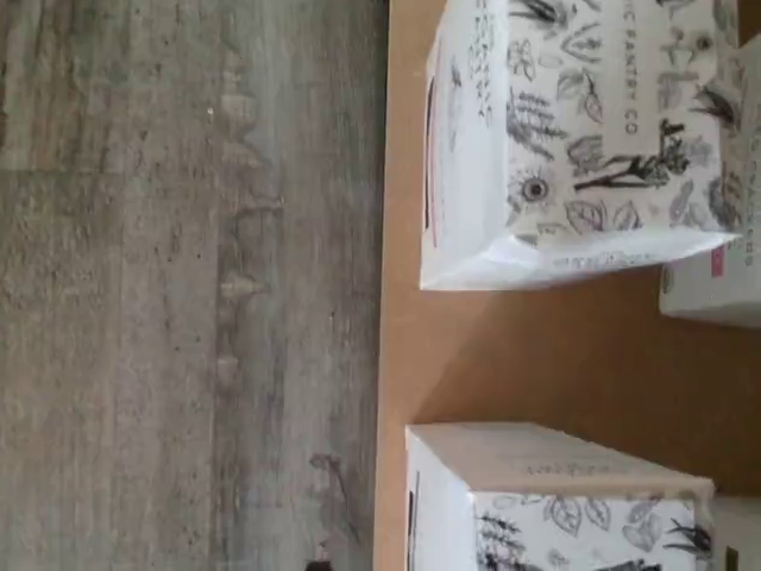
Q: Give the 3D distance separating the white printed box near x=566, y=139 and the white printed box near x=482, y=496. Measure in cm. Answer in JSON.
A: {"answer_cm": 9.4}
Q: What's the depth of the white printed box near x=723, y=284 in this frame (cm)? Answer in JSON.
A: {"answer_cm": 31.1}
